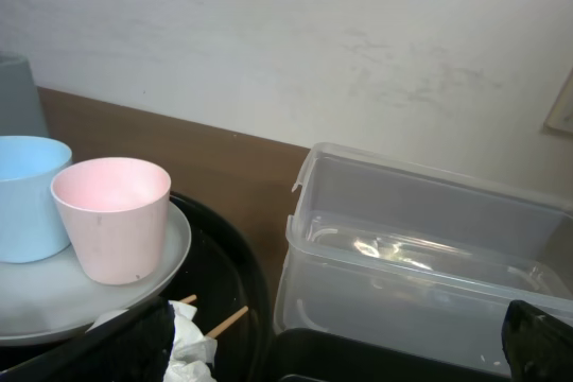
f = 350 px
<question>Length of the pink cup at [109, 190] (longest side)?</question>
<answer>~4.0 in</answer>
